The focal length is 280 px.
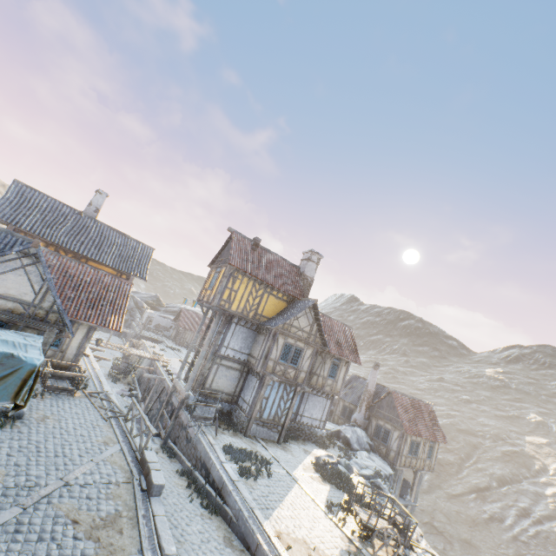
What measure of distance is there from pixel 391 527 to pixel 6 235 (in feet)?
65.0

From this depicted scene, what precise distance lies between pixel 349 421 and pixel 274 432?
15.0m

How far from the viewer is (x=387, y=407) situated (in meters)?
27.1

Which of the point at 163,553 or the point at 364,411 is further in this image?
the point at 364,411

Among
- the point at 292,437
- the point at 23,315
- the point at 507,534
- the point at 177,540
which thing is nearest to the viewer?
the point at 177,540

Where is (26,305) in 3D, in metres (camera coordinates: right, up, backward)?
(-9.87, -1.07, -10.91)

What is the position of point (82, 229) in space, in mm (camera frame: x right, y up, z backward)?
(-14842, 3669, -21156)

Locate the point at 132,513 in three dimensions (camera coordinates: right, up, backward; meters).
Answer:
(-4.33, -7.02, -8.27)

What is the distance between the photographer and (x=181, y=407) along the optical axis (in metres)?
18.4

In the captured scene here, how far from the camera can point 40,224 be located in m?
18.8

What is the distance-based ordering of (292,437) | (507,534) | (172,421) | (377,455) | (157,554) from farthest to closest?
1. (507,534)
2. (377,455)
3. (292,437)
4. (172,421)
5. (157,554)

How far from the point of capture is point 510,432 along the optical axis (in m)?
58.3

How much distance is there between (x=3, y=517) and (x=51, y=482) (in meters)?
1.63

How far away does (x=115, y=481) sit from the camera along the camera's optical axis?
9.30 m

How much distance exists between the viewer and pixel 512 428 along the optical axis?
6009cm

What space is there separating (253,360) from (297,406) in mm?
5715

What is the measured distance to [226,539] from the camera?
9.64 meters

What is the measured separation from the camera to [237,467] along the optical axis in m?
13.3

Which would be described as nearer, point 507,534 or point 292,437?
point 292,437

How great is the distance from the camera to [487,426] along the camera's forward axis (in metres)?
59.6

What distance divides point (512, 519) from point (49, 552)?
173 ft

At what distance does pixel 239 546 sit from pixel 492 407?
8539 centimetres
